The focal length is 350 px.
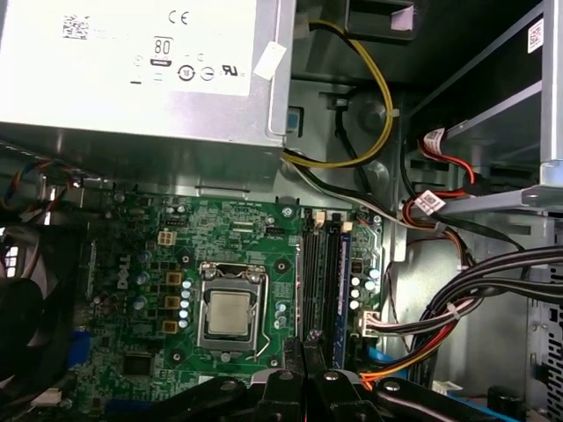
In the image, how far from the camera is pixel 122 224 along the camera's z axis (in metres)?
0.270

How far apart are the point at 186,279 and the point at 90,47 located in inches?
6.92

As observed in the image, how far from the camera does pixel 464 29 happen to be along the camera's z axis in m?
0.203

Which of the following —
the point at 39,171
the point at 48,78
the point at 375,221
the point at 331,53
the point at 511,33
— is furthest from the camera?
the point at 375,221

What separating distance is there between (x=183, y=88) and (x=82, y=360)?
22.8 cm

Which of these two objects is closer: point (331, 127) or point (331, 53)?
point (331, 53)

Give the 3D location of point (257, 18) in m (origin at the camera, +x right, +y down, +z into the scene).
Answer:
(-0.009, -0.080, 0.140)

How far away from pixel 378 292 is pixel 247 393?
0.616 ft

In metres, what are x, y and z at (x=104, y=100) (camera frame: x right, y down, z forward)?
(-0.068, -0.045, 0.134)

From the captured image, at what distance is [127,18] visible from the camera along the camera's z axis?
137 mm

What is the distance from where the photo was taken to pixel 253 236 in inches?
10.88

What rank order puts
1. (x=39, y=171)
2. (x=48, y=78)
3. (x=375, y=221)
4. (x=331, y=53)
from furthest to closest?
(x=375, y=221), (x=331, y=53), (x=39, y=171), (x=48, y=78)

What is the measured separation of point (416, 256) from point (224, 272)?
0.534 feet

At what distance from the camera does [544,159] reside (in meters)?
0.142

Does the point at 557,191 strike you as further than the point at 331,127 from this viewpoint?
No

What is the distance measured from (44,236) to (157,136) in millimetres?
112

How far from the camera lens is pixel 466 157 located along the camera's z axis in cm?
27.1

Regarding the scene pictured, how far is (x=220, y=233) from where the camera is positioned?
0.902 feet

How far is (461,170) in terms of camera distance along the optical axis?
11.57 inches

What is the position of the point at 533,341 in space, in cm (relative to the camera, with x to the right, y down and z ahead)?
(22.3, 11.1, 30.4)

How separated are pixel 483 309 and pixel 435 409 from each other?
24.9 cm

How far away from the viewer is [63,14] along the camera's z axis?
135 mm

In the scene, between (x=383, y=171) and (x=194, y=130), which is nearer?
(x=194, y=130)
